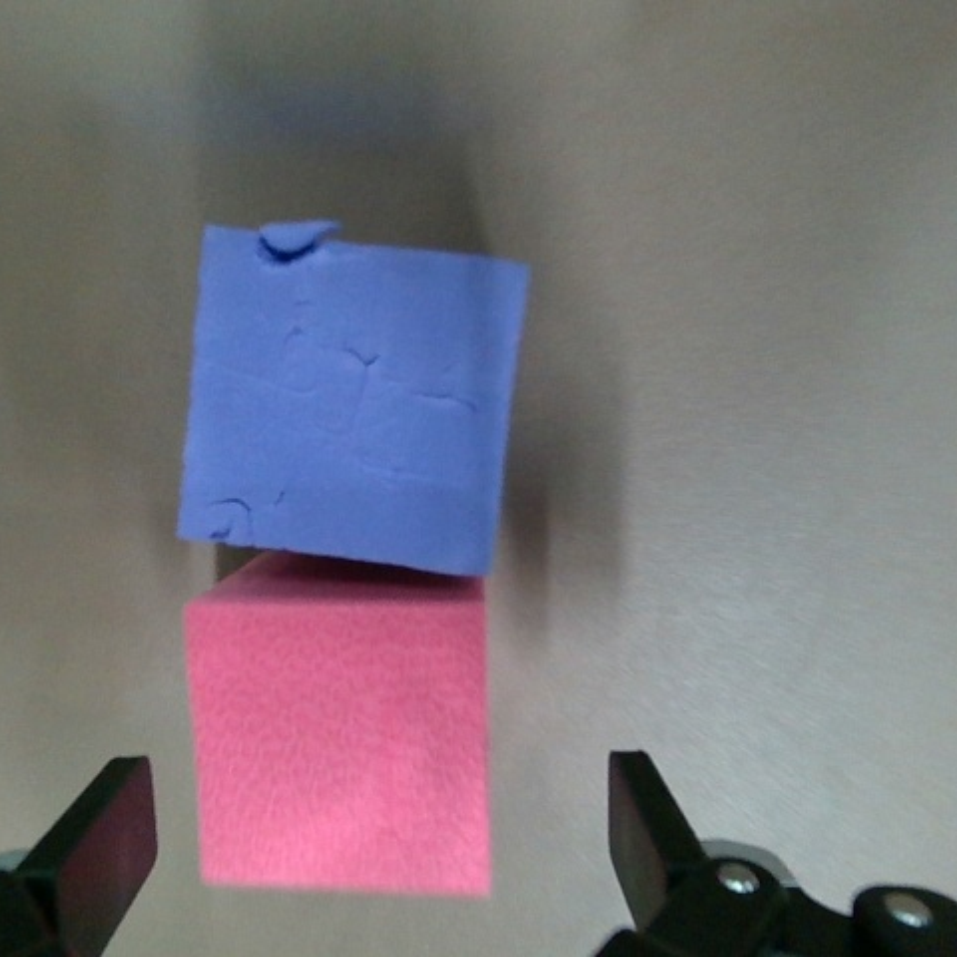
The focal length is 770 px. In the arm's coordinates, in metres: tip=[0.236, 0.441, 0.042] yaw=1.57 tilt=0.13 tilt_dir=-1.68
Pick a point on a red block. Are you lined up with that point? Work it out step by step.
Red block: at (339, 728)
Spot straight below the gripper: (382, 762)
Error right in the image: about -0.005 m
Error up in the image: about 0.014 m
Image right, in the arm's axes = (cos(yaw), sin(yaw)) = (cos(1.57), sin(1.57)) = (0.001, 1.000)
Image up, in the arm's axes = (-sin(yaw), cos(yaw)) = (-1.000, 0.001)
Move = error right * image right + error up * image up = -0.005 * (0.001, 1.000) + 0.014 * (-1.000, 0.001) = (-0.014, -0.005) m
New position = tip + move = (0.236, 0.441) + (-0.014, -0.005) = (0.222, 0.436) m
Distance to move = sqrt((-0.014)^2 + (-0.005)^2) = 0.015 m
Lined up (within 0.02 m)? 0.015 < 0.02, so yes
